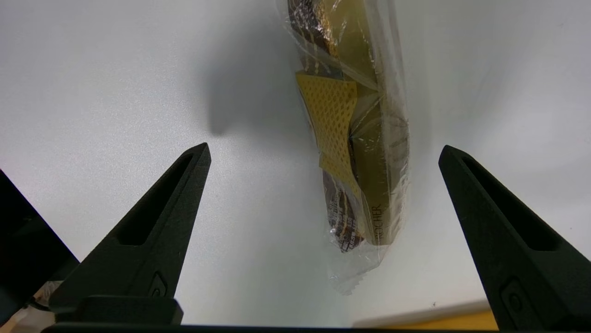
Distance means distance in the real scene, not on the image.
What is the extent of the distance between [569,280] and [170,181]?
0.341 feet

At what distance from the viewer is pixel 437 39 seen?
0.119m

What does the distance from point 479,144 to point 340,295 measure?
11.8 centimetres

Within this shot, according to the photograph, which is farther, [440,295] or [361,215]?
[440,295]

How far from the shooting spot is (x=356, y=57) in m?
0.085

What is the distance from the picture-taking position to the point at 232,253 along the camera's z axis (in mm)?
169

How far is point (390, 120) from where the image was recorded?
0.320 ft

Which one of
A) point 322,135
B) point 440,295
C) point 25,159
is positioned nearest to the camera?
point 322,135

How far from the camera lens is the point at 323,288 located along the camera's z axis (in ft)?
0.600

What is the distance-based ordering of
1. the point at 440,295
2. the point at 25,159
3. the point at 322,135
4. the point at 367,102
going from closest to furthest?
the point at 367,102, the point at 322,135, the point at 25,159, the point at 440,295

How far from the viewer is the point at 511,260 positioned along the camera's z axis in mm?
74

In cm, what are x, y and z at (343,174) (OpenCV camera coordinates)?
(1.7, 0.2, 11.1)

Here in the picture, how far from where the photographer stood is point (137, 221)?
8.0 cm

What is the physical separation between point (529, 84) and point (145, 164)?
178 millimetres

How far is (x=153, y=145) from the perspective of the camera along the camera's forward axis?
0.454 ft

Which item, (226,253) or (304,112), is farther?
(226,253)

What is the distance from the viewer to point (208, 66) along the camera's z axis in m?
0.122

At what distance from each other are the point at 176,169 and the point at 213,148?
0.141 feet

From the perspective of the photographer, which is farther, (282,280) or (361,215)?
(282,280)

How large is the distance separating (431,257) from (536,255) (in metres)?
0.111

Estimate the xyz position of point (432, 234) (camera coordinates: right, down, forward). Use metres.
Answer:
(0.075, 0.037, 0.166)

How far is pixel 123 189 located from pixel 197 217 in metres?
0.039

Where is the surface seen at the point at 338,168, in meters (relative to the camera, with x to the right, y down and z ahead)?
(0.015, 0.000, 0.113)
